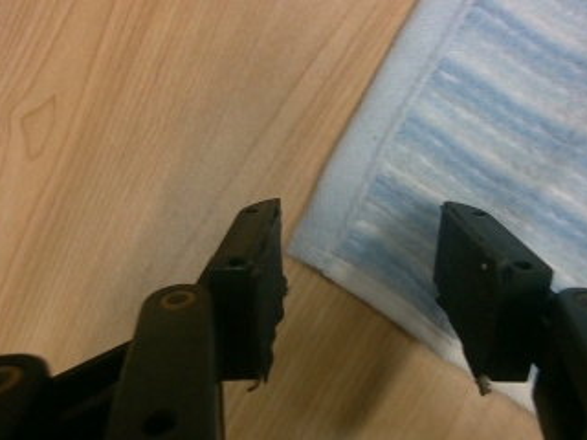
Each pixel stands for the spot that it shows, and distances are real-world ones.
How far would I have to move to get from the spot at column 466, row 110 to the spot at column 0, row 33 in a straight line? 152 mm
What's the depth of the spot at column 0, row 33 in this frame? 138 mm
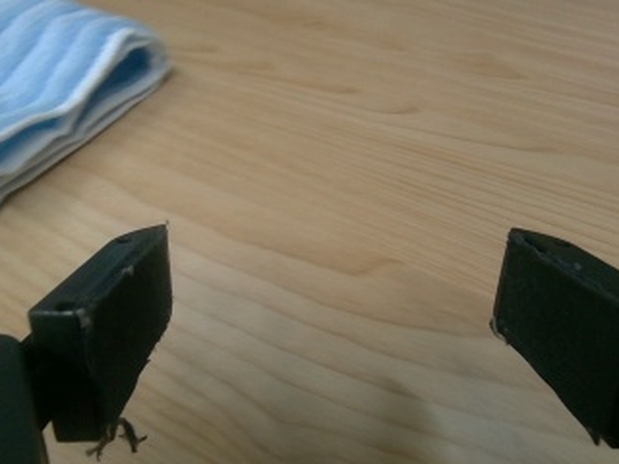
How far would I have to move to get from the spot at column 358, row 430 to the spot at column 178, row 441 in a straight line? 48 mm
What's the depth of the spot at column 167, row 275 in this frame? 93 mm
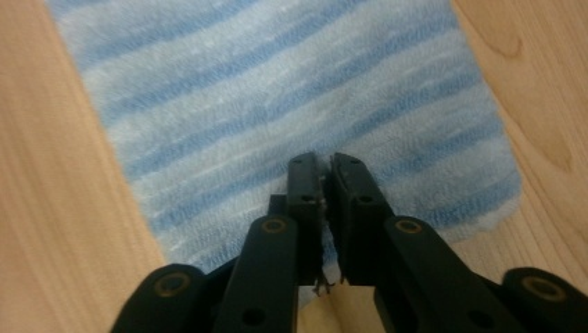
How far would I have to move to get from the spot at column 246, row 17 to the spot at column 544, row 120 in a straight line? 130 mm
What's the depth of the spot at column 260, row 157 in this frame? 123 mm
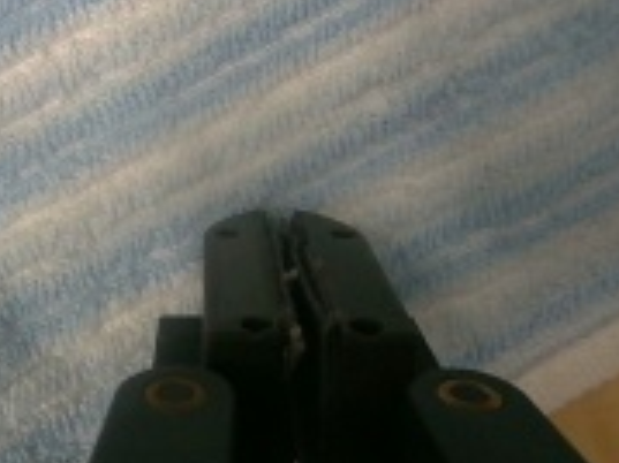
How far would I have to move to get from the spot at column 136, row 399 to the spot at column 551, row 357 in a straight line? 72 mm
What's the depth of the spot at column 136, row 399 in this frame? 70 mm
